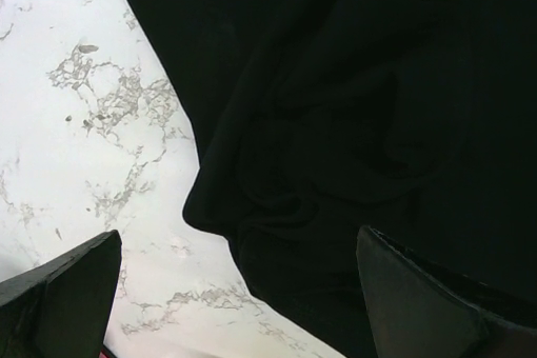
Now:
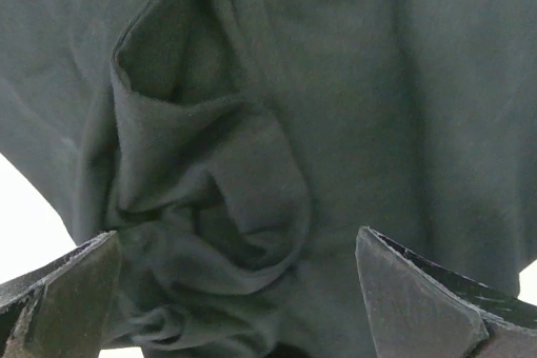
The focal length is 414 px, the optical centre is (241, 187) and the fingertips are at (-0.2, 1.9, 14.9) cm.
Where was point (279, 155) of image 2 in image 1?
[461, 74]
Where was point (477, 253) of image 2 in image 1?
out of view
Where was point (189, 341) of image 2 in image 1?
[296, 234]
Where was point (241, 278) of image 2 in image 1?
[372, 186]
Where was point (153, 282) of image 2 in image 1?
[279, 174]
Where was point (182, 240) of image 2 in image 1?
[317, 143]
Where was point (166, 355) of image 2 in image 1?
[271, 242]
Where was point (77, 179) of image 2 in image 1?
[251, 60]
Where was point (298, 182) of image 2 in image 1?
[467, 104]
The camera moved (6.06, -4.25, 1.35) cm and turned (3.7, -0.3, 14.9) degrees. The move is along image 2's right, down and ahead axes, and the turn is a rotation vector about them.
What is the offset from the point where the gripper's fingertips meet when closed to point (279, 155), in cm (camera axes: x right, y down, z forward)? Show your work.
In image 1: (461, 74)
Lens distortion: small
With the camera's turn undone = (461, 74) rotated by (-3.7, 0.3, -14.9) degrees = (427, 50)
Disparity in x = 427 - 279 = 148 px
Pixels from centre = 427 - 241 = 186 px
Depth = (focal length * move right - pixels from centre * move ahead) / disparity = (414 * 6.06 - 186 * 1.35) / 148 = (2508.84 - 251.1) / 148 = 2257.74 / 148 = 15.3 cm
Right of the camera = (x - centre x) * depth / focal length = (279 - 241) * 15.3 / 414 = 1.4 cm
Down from the camera = (y - centre y) * depth / focal length = (155 - 187) * 15.3 / 414 = -1.2 cm
Offset = (right, down, depth) - fingertips = (1.4, -1.2, 15.3) - (-0.2, 1.9, 14.9) = (1.6, -3.1, 0.4) cm
Is that point where the fingertips would close? no
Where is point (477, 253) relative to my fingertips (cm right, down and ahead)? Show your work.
In image 1: out of view, so can't triangulate
Depth ~ 15.0 cm
Right of the camera = (x - centre x) * depth / focal length = (477 - 241) * 15.0 / 414 = 8.6 cm
Down from the camera = (y - centre y) * depth / focal length = (253 - 187) * 15.0 / 414 = 2.4 cm
Offset = (right, down, depth) - fingertips = (8.6, 2.4, 15.0) - (-0.2, 1.9, 14.9) = (8.8, 0.5, 0.1) cm
Is that point where the fingertips would close? no
